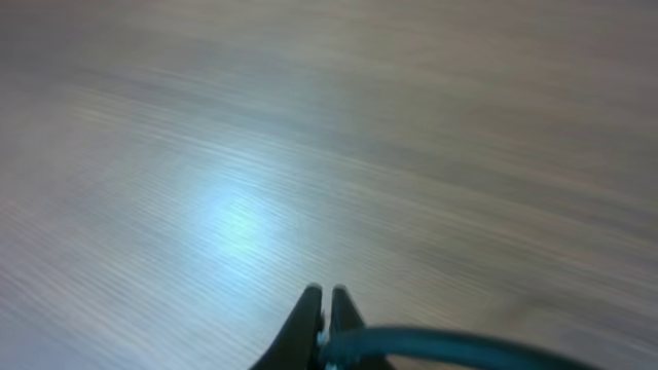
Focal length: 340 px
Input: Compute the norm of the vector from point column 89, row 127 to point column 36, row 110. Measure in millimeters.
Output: 50 millimeters.
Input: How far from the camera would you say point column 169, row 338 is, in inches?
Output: 6.1 inches.
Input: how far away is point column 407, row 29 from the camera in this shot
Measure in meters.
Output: 0.212 meters.
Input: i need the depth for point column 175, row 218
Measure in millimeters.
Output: 180 millimeters.
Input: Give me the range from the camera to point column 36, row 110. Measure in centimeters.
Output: 22.7 centimeters.
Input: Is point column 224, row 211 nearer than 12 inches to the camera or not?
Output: Yes.
